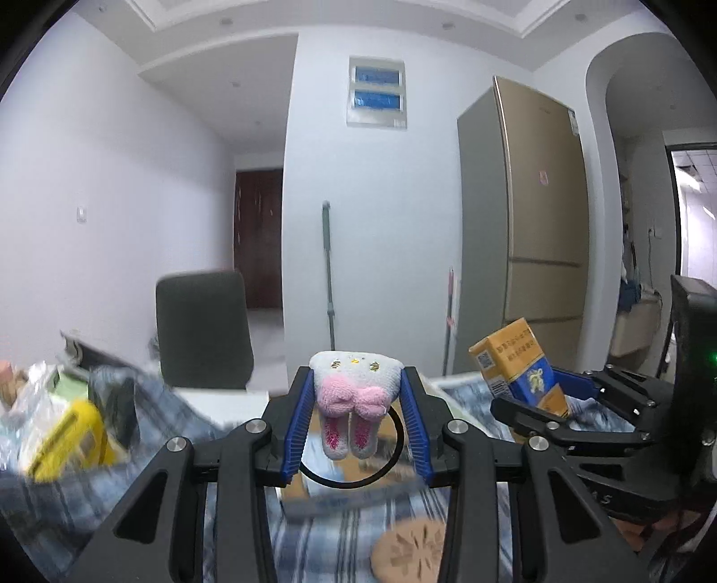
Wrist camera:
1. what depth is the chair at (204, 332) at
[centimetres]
around 90.0 cm
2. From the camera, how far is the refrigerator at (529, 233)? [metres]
around 0.919 m
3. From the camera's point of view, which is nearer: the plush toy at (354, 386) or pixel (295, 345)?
the plush toy at (354, 386)
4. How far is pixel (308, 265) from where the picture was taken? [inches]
around 53.9 in
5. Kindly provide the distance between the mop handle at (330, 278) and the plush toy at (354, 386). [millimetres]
around 1292 mm
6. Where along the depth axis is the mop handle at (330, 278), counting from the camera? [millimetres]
around 1382 mm
